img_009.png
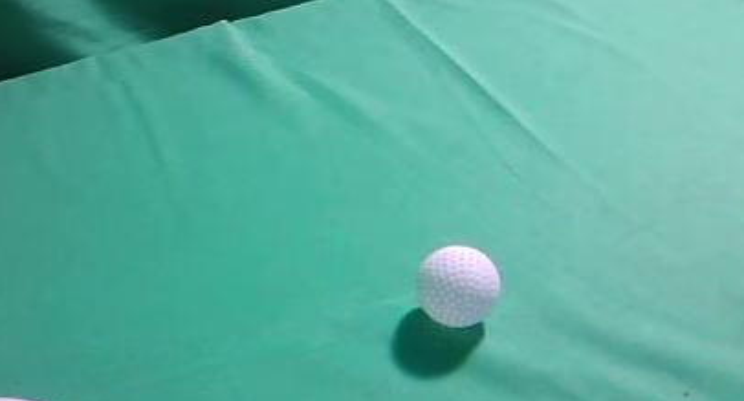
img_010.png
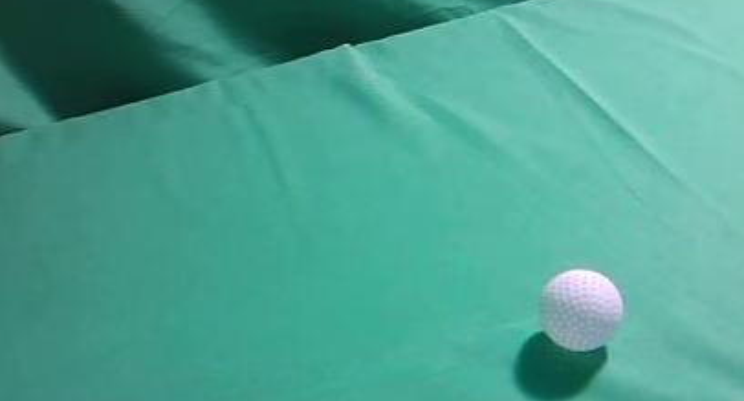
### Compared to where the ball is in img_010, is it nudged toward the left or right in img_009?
left

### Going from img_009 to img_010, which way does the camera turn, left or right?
left

